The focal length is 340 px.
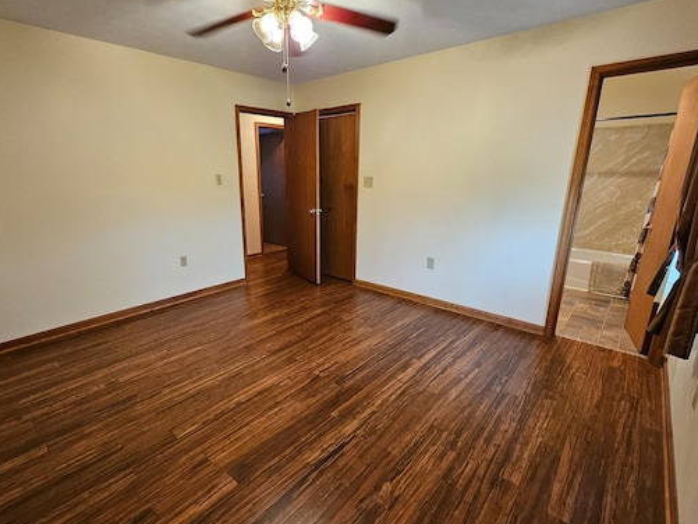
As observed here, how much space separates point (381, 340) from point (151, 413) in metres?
1.65

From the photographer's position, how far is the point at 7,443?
1595mm

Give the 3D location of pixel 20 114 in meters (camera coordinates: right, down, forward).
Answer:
(-2.35, -1.05, 2.21)

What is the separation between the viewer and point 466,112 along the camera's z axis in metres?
2.92

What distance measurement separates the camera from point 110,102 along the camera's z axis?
262cm

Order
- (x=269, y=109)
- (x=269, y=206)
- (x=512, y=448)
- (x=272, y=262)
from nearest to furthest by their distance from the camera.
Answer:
(x=512, y=448)
(x=269, y=109)
(x=272, y=262)
(x=269, y=206)

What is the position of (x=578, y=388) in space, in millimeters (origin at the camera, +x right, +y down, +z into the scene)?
(1430, 786, 2232)

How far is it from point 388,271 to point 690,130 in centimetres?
249

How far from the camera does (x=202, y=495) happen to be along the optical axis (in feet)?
4.61

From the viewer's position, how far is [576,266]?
159 inches

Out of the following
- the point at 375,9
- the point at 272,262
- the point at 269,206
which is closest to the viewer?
the point at 375,9

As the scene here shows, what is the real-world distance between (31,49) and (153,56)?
0.86m

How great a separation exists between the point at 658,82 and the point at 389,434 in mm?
4339

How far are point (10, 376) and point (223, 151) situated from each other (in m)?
2.55

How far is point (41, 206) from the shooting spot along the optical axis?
2389 millimetres

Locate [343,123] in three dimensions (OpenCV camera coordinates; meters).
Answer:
(-0.09, -1.59, 3.78)

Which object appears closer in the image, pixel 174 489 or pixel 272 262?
pixel 174 489

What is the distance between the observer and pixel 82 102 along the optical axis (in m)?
2.47

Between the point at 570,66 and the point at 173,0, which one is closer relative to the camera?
the point at 173,0

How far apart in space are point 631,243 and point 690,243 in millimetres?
3086

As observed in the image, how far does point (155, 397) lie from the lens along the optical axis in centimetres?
197

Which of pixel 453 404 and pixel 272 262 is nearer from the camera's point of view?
pixel 453 404

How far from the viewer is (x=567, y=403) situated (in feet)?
6.83
